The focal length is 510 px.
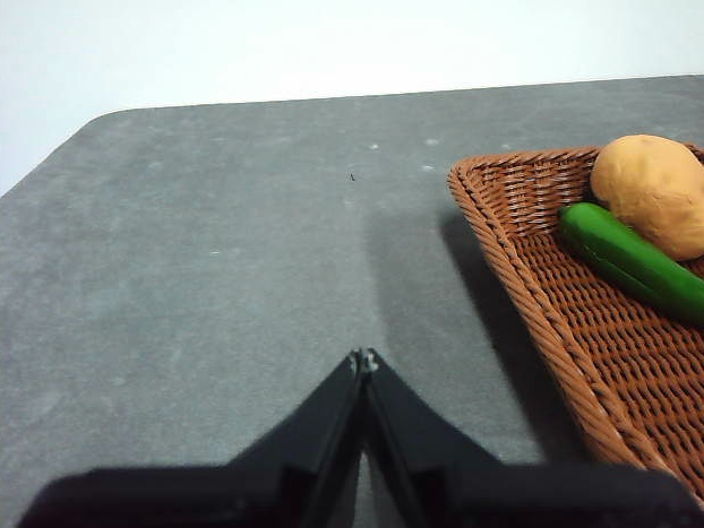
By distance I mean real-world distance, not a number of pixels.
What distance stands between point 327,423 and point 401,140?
1.733ft

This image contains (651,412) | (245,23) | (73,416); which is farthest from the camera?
(245,23)

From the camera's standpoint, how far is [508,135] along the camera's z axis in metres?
0.586

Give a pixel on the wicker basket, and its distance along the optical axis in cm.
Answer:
(524, 274), 24.9 cm

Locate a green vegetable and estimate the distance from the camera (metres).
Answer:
(637, 262), 0.301 metres

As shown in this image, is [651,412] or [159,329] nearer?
[651,412]

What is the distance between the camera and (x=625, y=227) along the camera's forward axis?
32.3 cm

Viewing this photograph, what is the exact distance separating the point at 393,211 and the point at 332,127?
0.786 feet

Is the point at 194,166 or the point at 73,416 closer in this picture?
the point at 73,416

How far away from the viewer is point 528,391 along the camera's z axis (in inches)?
10.59

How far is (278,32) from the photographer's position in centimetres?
69.6

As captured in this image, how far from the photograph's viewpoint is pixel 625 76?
0.759 m

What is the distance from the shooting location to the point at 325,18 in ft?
2.266

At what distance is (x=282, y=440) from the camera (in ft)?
0.283

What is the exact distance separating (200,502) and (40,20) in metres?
0.800

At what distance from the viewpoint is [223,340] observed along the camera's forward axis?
0.314 metres

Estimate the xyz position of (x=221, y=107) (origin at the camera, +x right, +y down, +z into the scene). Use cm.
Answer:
(-18.3, -22.0, 72.7)

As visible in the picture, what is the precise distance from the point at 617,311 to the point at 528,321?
0.106 meters

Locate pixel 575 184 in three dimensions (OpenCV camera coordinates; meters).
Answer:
(0.166, -0.059, 0.380)
